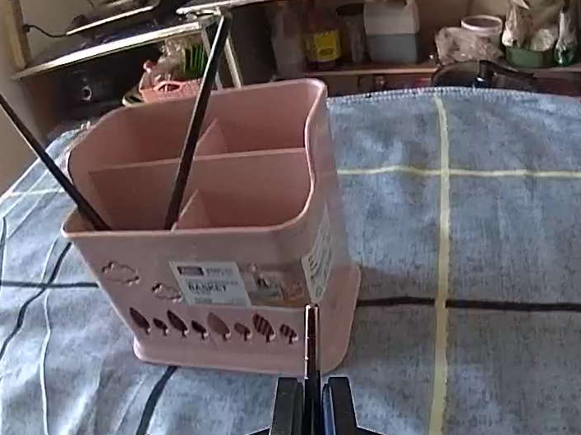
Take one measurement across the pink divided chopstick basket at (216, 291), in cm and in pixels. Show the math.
True span ≈ 17.2 cm
Edges: (184, 98), (232, 368)
Span in the image = √((232 − 184)² + (368 − 98)²) = 274 px
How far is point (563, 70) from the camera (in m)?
1.28
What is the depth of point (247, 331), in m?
0.30
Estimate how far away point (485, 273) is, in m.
0.32
